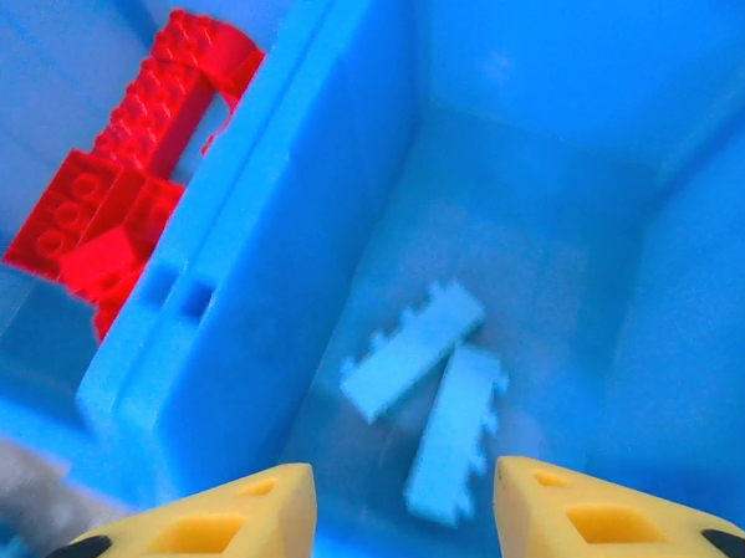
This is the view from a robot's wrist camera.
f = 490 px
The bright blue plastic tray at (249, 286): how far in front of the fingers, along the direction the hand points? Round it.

The bright blue plastic tray at (249, 286) is 5 cm ahead.

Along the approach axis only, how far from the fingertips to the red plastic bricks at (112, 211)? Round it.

About 16 cm along the axis.

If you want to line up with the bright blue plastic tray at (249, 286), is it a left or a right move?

My answer: left.

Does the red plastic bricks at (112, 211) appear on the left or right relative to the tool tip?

Hmm, left.

